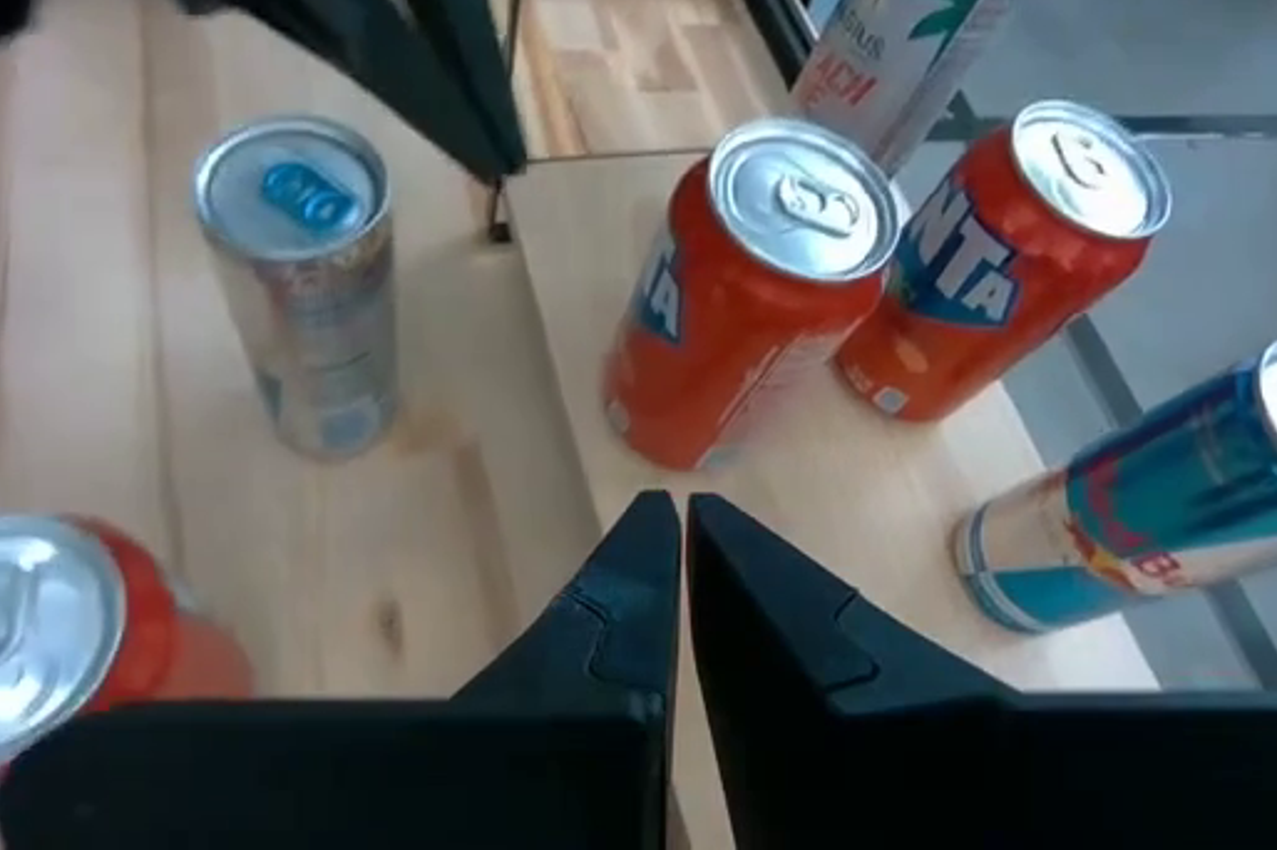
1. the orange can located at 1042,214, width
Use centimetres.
Something like 6.1 cm.
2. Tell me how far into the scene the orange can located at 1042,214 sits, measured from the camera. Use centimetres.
23.7 cm, roughly.
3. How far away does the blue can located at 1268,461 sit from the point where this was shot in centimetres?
I'd estimate 19.8 cm.
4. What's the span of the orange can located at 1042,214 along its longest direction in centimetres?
12.6 cm.
